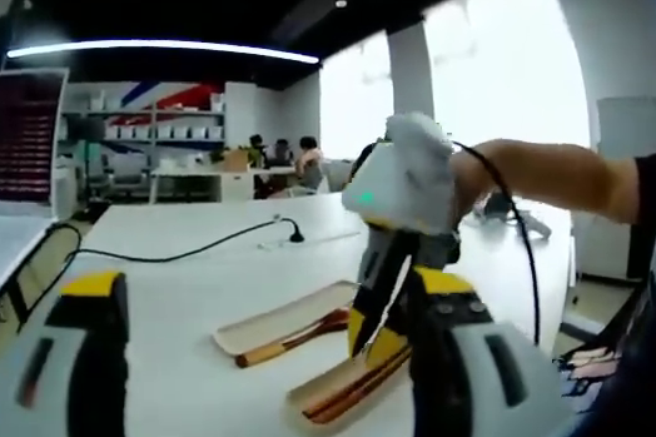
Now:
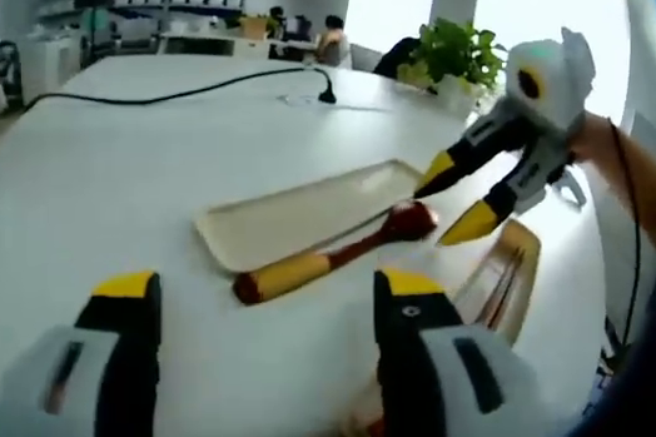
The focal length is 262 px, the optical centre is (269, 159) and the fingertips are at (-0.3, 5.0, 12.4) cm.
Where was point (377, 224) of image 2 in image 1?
[318, 324]
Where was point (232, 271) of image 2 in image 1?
[234, 354]
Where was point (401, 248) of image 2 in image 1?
[333, 334]
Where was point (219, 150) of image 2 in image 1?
[220, 295]
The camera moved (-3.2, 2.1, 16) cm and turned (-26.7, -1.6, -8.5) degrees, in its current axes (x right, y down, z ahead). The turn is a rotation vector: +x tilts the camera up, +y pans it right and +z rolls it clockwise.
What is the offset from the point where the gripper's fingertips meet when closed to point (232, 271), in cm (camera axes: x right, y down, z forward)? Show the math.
In image 1: (234, 354)
Lens distortion: too large to triangulate
Depth ≈ 13.0 cm
Right of the camera ≈ -2.0 cm
Down from the camera ≈ 5.9 cm
Offset = (right, down, depth) - fingertips = (-2.0, 5.9, 13.0) - (-0.3, 5.0, 12.4) = (-1.7, 0.9, 0.6) cm
Would closing now pinch that exact spot? maybe
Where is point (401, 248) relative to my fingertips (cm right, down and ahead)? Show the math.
In image 1: (333, 334)
Lens distortion: too large to triangulate
Depth ≈ 16.2 cm
Right of the camera ≈ 9.4 cm
Down from the camera ≈ 6.3 cm
Offset = (right, down, depth) - fingertips = (9.4, 6.3, 16.2) - (-0.3, 5.0, 12.4) = (9.7, 1.3, 3.8) cm
Would closing now pinch that exact spot? no
